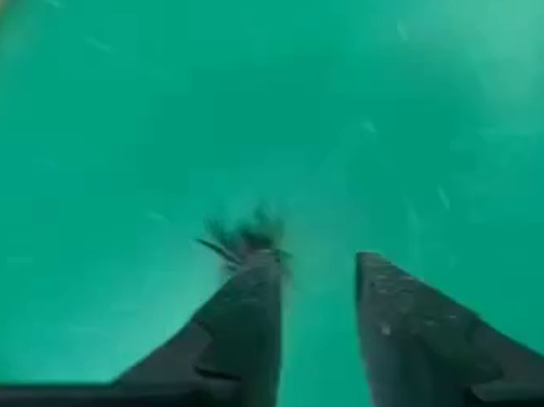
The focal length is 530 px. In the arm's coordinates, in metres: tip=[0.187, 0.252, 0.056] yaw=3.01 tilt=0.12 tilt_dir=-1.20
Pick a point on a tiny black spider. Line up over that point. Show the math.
Tiny black spider: at (243, 238)
Going straight down, the gripper lands at: (315, 198)
Gap right in the image ≈ -0.023 m
Gap up in the image ≈ -0.014 m
Image right, in the arm's axes = (cos(yaw), sin(yaw)) = (cos(3.01), sin(3.01)) = (-0.991, 0.131)
Image up, in the arm's axes = (-sin(yaw), cos(yaw)) = (-0.131, -0.991)
Move = gap right * image right + gap up * image up = -0.023 * (-0.991, 0.131) + (-0.014) * (-0.131, -0.991) = (0.025, 0.011) m
New position = tip + move = (0.187, 0.252) + (0.025, 0.011) = (0.212, 0.263) m
Length of the move = sqrt(0.025^2 + 0.011^2) = 0.027 m
Lined up already (within 0.02 m)? 0.027 >= 0.02, so no
